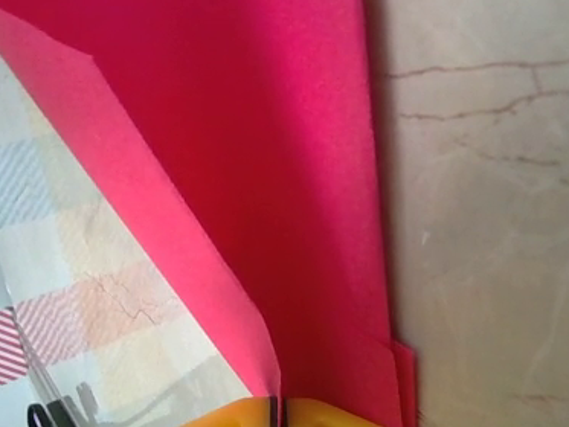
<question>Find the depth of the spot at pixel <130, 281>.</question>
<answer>17.7cm.</answer>
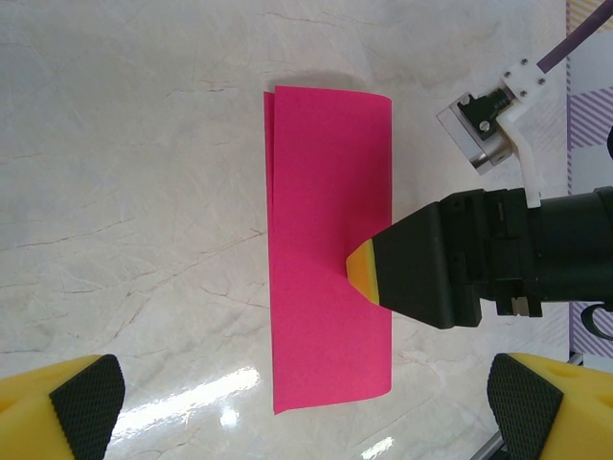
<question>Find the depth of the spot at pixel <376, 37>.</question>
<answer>27.8cm.</answer>
